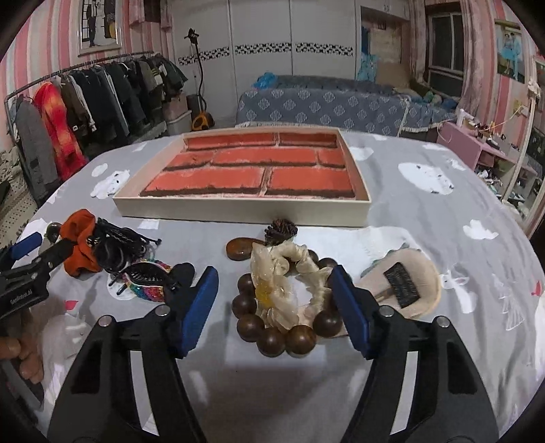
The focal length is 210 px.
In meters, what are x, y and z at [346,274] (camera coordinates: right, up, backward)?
(0.039, -0.030, -0.101)

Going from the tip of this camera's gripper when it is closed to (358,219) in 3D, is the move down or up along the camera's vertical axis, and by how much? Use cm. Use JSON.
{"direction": "up", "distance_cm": 3.4}

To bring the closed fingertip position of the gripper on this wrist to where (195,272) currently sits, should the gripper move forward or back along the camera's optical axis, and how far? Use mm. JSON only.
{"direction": "forward", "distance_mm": 54}

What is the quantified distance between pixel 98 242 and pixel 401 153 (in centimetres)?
48.8

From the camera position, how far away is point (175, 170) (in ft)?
1.120

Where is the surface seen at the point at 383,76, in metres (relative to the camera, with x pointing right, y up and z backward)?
(1.798, 2.272, -2.481)

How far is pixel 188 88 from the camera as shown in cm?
287.1

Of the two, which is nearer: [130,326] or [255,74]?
[130,326]

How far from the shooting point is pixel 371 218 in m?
0.217

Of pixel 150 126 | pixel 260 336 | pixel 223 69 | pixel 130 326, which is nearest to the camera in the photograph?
pixel 130 326

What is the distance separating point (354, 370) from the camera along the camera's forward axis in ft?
0.348

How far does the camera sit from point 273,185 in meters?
0.281

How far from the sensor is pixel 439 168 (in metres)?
0.299

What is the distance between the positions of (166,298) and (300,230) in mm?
144

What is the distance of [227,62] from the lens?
2.614m

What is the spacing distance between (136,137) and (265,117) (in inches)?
54.93

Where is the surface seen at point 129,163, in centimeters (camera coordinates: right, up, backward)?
(-33.0, 12.3, -39.7)

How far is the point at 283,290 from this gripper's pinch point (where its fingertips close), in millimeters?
12

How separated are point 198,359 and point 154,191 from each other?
26.4 cm

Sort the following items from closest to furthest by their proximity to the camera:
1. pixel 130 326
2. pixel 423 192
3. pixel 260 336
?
1. pixel 130 326
2. pixel 260 336
3. pixel 423 192

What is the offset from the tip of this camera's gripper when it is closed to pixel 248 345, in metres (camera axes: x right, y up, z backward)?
(-0.018, -0.056, -0.001)

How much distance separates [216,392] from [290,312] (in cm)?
7.9

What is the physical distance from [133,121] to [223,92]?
1966 millimetres

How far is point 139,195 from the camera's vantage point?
0.289 metres

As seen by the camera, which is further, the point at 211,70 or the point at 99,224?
the point at 211,70

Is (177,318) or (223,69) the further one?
(223,69)

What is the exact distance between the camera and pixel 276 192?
268 mm
